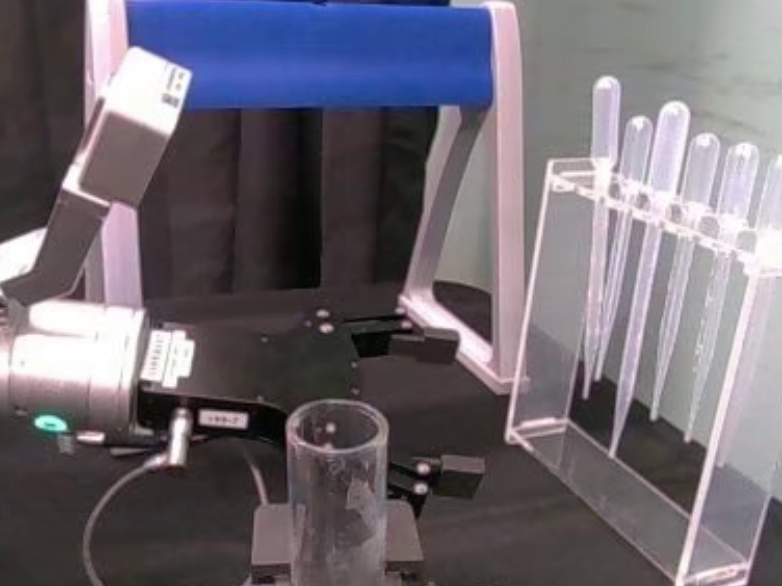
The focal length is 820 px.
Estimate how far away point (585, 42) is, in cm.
105.8
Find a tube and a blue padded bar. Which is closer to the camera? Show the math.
Tube: at (333, 437), depth ~ 15.0 cm
Blue padded bar: at (256, 52), depth ~ 51.9 cm
Compare the depths: 15.0 < 51.9
Closer to the camera: tube
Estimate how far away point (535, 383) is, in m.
0.540
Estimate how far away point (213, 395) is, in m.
0.345
